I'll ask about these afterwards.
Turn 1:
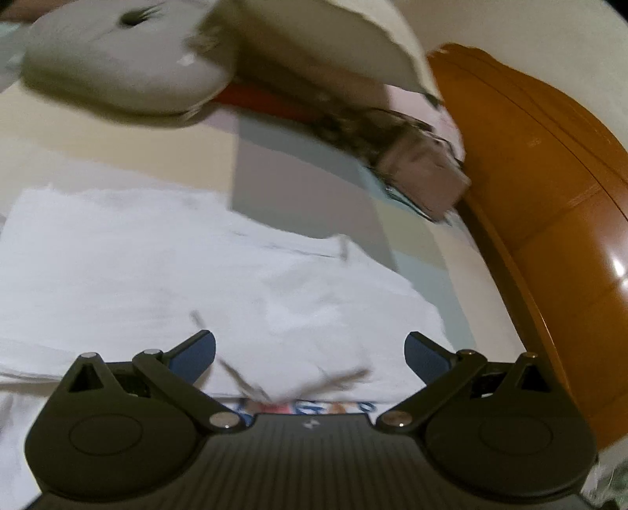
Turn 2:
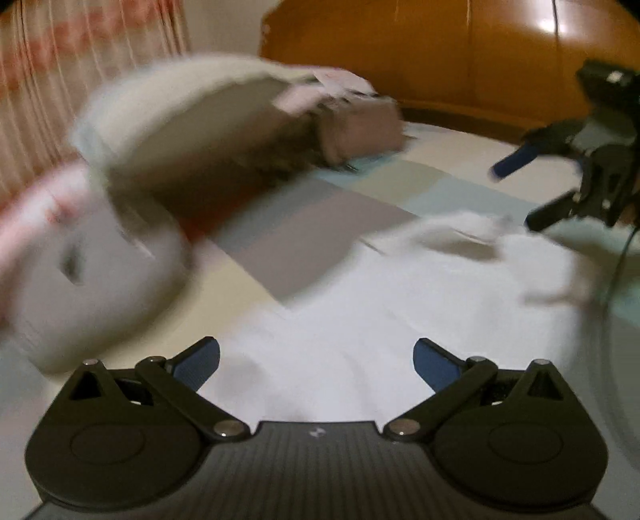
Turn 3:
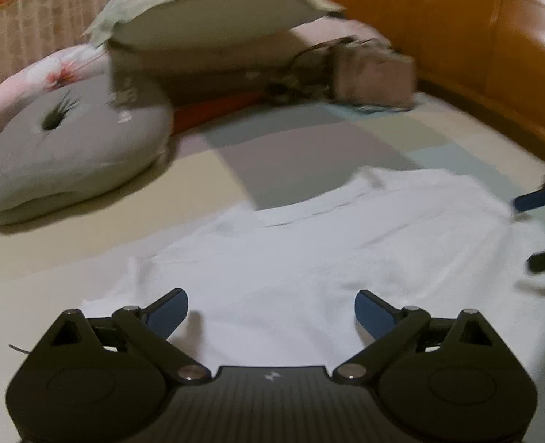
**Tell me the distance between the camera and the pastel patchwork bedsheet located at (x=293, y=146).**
Roughly 13.9 inches from the viewpoint.

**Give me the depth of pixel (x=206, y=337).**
About 5.9 inches.

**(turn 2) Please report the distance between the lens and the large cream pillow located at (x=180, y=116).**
Somewhere near 14.1 inches.

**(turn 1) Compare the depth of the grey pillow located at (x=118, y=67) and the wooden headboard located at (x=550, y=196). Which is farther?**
The farther one is the wooden headboard.

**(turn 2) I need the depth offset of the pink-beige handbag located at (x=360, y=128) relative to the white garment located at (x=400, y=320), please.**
Roughly 12.6 inches farther from the camera.

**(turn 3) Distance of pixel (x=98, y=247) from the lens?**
It's roughly 8.5 inches from the lens.

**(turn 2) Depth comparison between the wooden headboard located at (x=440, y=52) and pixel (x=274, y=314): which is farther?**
Farther: the wooden headboard located at (x=440, y=52)

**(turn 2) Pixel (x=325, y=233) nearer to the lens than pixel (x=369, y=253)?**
no

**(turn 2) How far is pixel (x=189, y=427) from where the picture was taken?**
2.4 inches from the camera.

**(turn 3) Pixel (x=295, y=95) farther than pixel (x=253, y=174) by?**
Depth difference is 7.3 inches.

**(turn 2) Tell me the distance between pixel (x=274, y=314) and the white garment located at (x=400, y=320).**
They're about 5.1 inches apart.

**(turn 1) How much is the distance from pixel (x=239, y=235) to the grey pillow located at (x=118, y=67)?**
About 9.1 inches.

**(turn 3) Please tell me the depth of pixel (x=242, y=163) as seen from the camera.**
The depth is 12.4 inches.

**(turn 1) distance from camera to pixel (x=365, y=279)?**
12.2 inches or so.

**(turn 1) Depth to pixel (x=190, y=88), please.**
10.7 inches from the camera.

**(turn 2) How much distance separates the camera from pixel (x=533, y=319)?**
Roughly 9.1 inches from the viewpoint.

